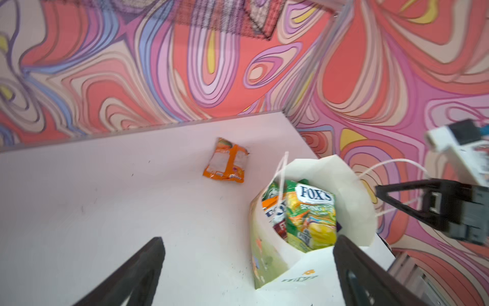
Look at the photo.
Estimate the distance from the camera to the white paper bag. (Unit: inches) approximately 11 in
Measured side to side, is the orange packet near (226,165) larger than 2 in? yes
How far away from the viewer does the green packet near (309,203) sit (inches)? approximately 13 in
